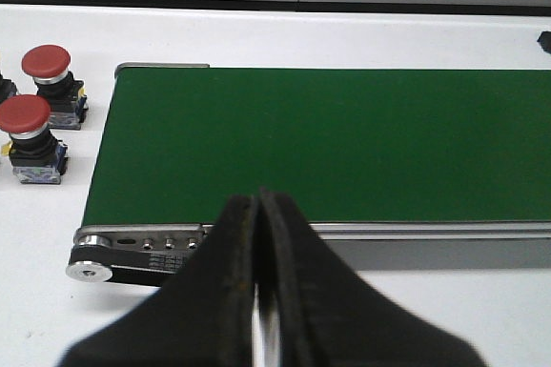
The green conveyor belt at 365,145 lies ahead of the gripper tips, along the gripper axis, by 0.228 meters.
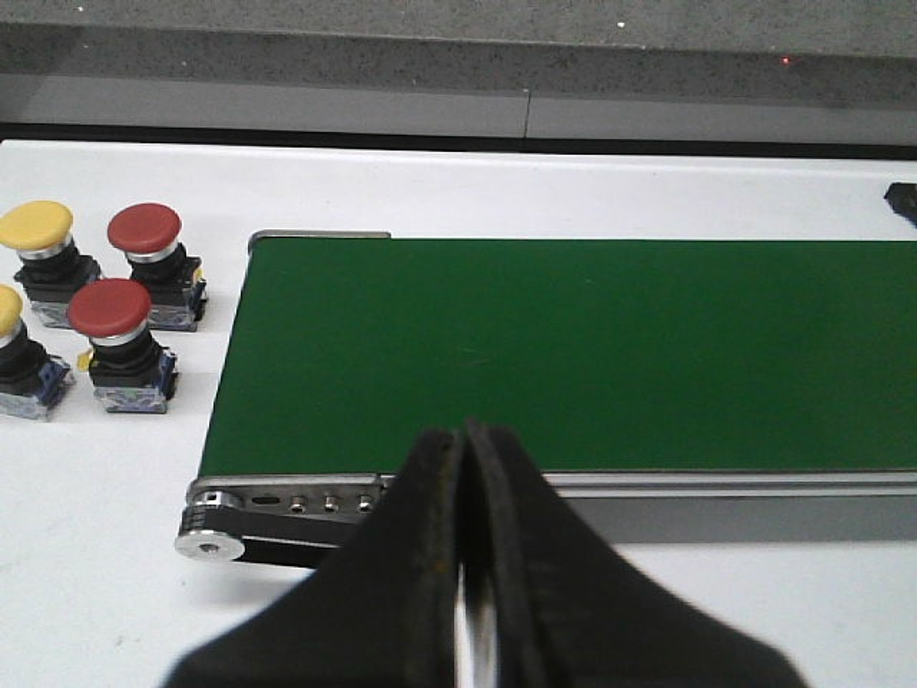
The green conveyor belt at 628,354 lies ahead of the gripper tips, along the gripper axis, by 0.227 meters.
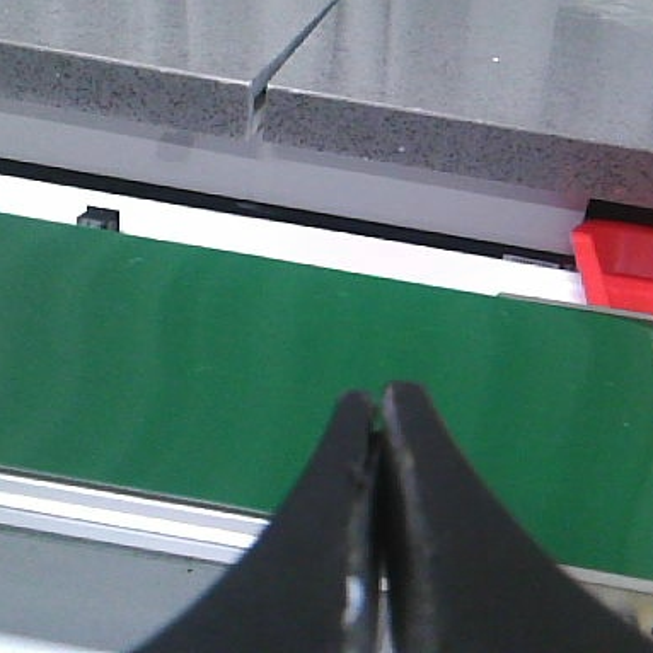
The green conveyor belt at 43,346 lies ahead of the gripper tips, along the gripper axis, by 0.167 meters.
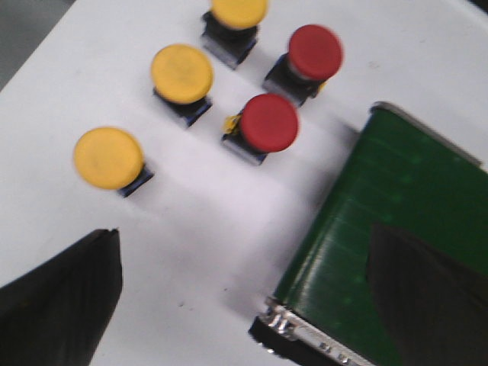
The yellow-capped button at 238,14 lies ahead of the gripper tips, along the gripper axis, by 0.162 meters.
